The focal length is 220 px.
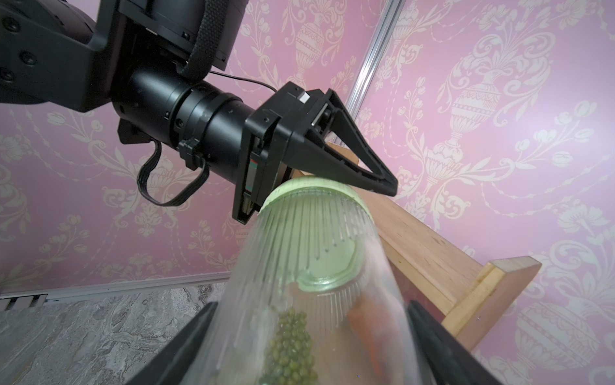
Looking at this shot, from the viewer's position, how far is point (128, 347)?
448 mm

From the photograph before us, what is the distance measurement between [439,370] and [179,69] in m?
0.207

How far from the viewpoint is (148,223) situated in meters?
0.570

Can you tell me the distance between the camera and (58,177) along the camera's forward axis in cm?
44.3

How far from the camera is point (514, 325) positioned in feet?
1.229

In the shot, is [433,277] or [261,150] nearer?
[261,150]

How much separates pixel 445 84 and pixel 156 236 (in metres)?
0.810

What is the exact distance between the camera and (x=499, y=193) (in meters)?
0.408

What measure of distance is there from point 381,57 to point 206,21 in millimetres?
656

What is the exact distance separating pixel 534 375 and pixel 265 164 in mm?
531

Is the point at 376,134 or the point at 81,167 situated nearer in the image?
the point at 81,167

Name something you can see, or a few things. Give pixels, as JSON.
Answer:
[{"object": "ribbed jar", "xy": [317, 268]}]

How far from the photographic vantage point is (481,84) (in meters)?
0.448

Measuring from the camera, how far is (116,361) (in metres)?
0.425

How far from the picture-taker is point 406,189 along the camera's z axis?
0.555 meters

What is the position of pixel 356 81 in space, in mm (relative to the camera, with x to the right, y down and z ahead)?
(154, -325, 681)

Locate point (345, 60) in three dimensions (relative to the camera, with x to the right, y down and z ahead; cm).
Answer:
(11.1, -36.0, 63.6)

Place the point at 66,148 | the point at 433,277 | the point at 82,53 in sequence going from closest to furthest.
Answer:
the point at 82,53 < the point at 433,277 < the point at 66,148
